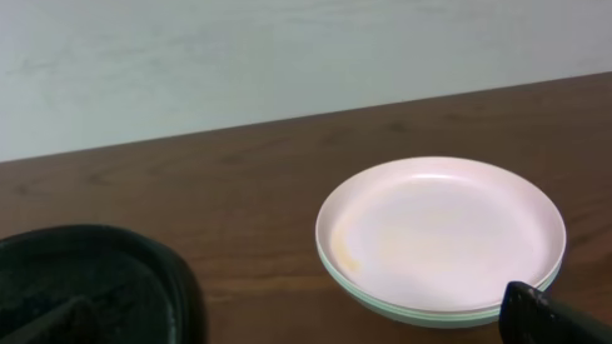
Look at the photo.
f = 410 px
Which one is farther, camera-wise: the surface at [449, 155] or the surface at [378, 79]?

the surface at [378, 79]

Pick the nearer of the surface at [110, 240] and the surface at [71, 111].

the surface at [110, 240]

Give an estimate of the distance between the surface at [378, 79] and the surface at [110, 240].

about 40.5 centimetres

